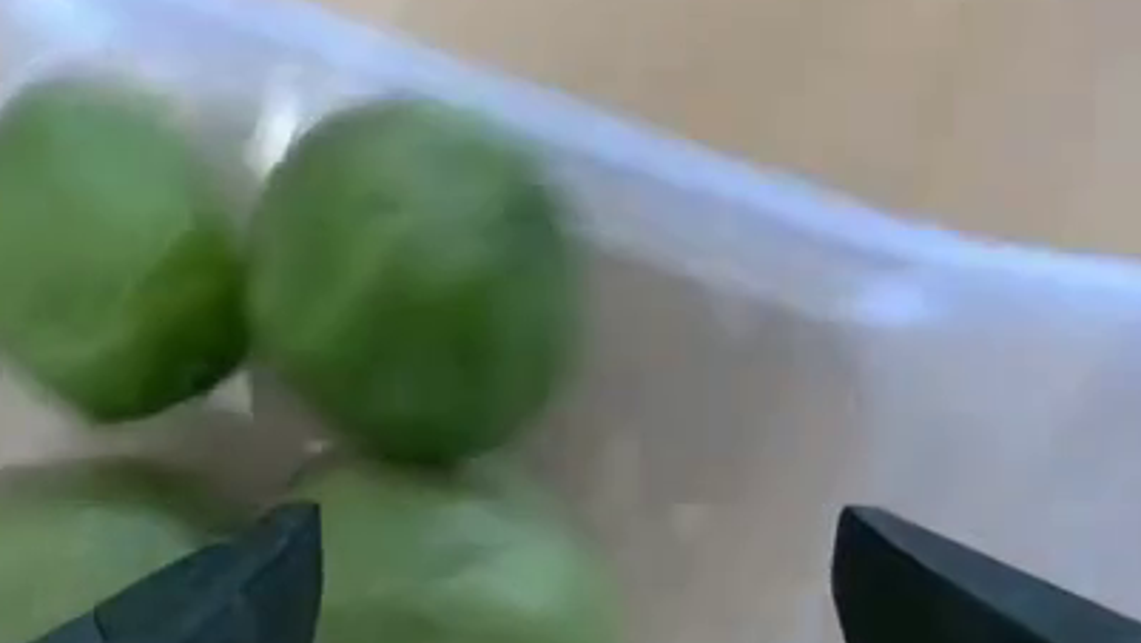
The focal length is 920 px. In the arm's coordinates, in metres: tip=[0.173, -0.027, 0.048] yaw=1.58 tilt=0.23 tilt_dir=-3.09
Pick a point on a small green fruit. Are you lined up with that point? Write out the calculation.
Small green fruit: at (468, 610)
Spot straight below the gripper: (526, 453)
Offset right in the picture ~ -0.010 m
Offset up in the picture ~ -0.016 m
Picture right, in the arm's axes = (cos(yaw), sin(yaw)) = (cos(1.58), sin(1.58)) = (-0.009, 1.000)
Picture up, in the arm's axes = (-sin(yaw), cos(yaw)) = (-1.000, -0.009)
Move = offset right * picture right + offset up * picture up = -0.010 * (-0.009, 1.000) + (-0.016) * (-1.000, -0.009) = (0.016, -0.010) m
New position = tip + move = (0.173, -0.027) + (0.016, -0.010) = (0.189, -0.037) m
Distance to move = sqrt(0.016**2 + (-0.010)**2) = 0.019 m
Lined up (within 0.02 m)? 0.019 < 0.02, so yes
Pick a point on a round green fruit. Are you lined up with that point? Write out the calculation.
Round green fruit: at (411, 240)
Spot straight below the gripper: (526, 453)
Offset right in the picture ~ -0.017 m
Offset up in the picture ~ 0.037 m
Picture right, in the arm's axes = (cos(yaw), sin(yaw)) = (cos(1.58), sin(1.58)) = (-0.009, 1.000)
Picture up, in the arm's axes = (-sin(yaw), cos(yaw)) = (-1.000, -0.009)
Move = offset right * picture right + offset up * picture up = -0.017 * (-0.009, 1.000) + 0.037 * (-1.000, -0.009) = (-0.037, -0.017) m
New position = tip + move = (0.173, -0.027) + (-0.037, -0.017) = (0.136, -0.044) m
Distance to move = sqrt((-0.037)**2 + (-0.017)**2) = 0.041 m
Lined up (within 0.02 m)? 0.041 >= 0.02, so no
